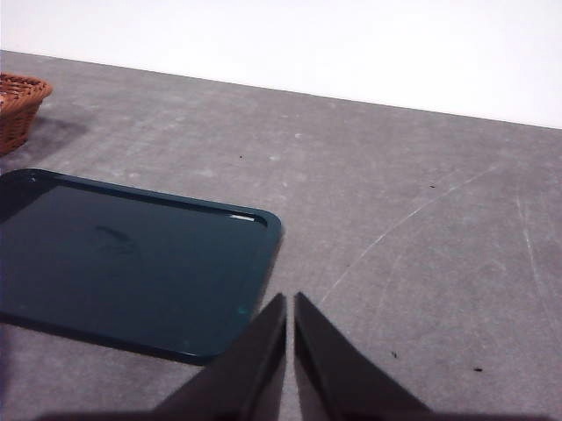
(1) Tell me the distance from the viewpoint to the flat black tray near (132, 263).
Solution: 299 millimetres
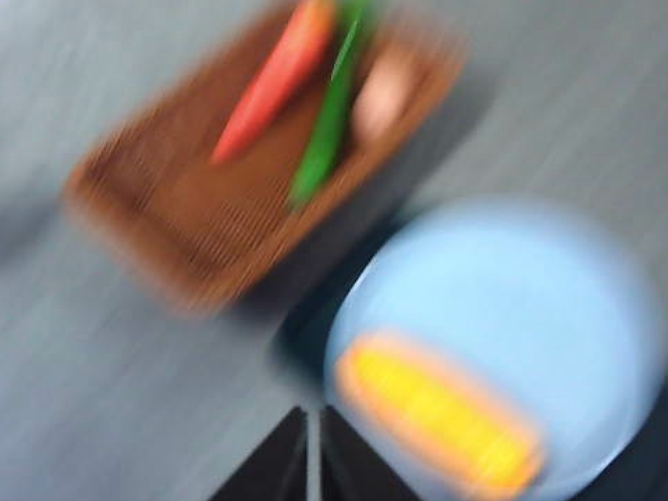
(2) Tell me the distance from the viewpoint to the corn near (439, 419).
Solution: 376 millimetres
